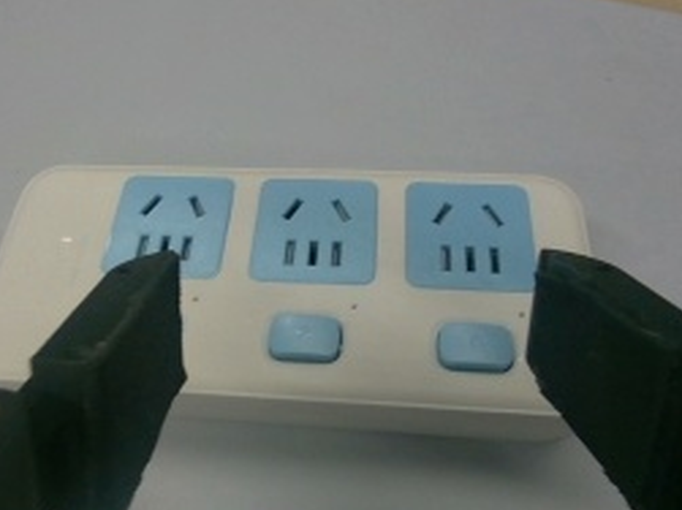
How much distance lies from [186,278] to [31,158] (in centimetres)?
11.0

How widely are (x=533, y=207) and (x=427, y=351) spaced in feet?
0.17

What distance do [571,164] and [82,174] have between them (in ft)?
0.54

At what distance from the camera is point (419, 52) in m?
0.24

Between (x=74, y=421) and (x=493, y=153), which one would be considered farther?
(x=493, y=153)

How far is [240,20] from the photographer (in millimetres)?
259

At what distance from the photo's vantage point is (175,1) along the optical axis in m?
0.27

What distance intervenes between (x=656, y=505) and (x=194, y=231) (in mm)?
127

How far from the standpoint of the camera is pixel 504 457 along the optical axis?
0.533 ft

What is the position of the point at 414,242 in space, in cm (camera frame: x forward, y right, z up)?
(16.2, 2.0, 0.3)

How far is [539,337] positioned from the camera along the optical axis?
99 millimetres

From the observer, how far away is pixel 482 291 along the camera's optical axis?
15.4 cm

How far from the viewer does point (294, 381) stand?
0.471ft

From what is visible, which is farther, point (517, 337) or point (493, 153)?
point (493, 153)

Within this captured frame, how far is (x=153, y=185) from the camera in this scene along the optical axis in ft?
0.57

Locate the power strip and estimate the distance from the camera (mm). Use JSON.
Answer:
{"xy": [286, 291], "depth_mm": 155}

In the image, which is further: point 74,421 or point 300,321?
point 300,321

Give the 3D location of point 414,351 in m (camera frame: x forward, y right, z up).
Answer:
(0.147, 0.018, -0.024)
